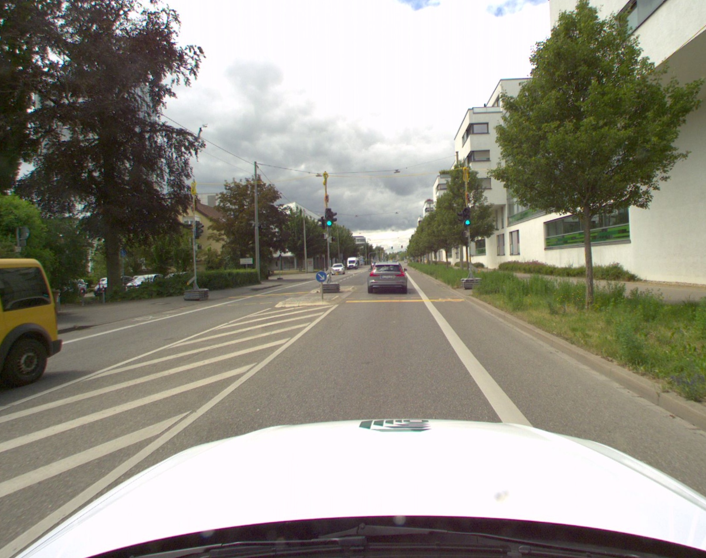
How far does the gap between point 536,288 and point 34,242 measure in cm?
1652

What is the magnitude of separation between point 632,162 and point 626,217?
1610 centimetres

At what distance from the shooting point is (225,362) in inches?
272

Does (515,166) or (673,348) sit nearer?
(673,348)

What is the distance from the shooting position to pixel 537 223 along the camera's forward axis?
33034 mm

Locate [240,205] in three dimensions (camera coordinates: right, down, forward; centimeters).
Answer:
(-1151, -753, 4463)

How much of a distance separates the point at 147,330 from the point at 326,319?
4.64m

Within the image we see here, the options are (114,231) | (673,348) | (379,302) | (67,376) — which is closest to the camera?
(673,348)

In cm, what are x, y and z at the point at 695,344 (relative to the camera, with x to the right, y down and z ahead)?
(494, 94, 575)

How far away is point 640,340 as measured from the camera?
20.1ft

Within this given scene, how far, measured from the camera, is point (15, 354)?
6.23m

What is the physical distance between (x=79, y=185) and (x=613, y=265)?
29.1 m

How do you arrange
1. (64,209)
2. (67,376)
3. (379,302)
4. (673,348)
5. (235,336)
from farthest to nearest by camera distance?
(64,209), (379,302), (235,336), (67,376), (673,348)

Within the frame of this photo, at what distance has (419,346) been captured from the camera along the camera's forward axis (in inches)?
299

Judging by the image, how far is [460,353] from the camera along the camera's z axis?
6875mm

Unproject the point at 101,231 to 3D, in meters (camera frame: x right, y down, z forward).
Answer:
(-13.19, -2.54, 23.48)

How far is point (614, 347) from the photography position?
5855 millimetres

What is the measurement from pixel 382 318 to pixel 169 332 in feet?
17.3

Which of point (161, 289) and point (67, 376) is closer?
point (67, 376)

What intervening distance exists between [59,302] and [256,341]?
10.5 ft

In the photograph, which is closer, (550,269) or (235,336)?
(235,336)

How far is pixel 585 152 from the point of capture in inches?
335

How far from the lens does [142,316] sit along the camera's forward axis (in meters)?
16.0
